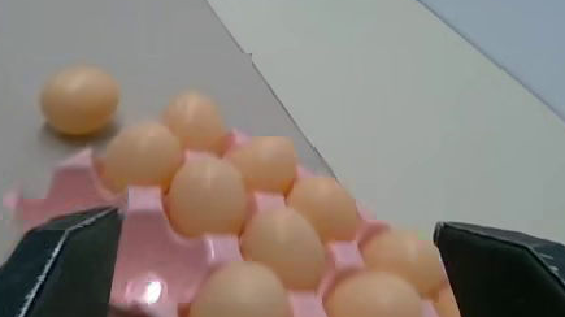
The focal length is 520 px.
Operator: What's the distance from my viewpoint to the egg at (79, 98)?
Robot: 0.286 meters
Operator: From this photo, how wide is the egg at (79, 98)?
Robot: 0.045 meters
